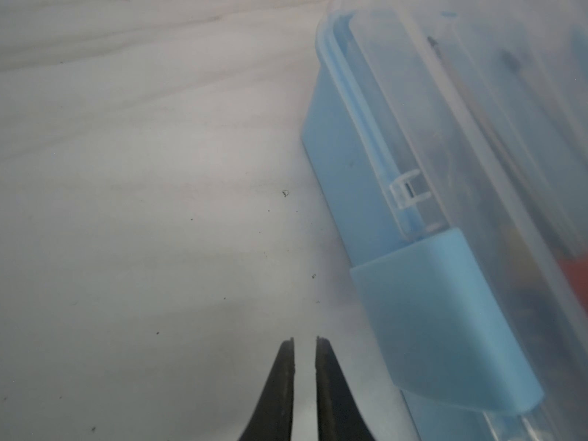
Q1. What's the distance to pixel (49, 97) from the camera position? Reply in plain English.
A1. Pixel (49, 97) sits about 14.9 cm away.

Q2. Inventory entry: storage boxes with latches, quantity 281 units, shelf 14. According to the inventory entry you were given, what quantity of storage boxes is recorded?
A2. 281 units

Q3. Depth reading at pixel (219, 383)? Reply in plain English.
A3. It's 12.5 cm away.

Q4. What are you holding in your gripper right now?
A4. Nothing

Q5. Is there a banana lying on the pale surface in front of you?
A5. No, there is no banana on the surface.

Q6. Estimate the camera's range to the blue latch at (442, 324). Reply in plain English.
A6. About 7.6 cm.

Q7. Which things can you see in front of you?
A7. A blue box with a clear lid, a pale streaked surface, and dark gripper fingers

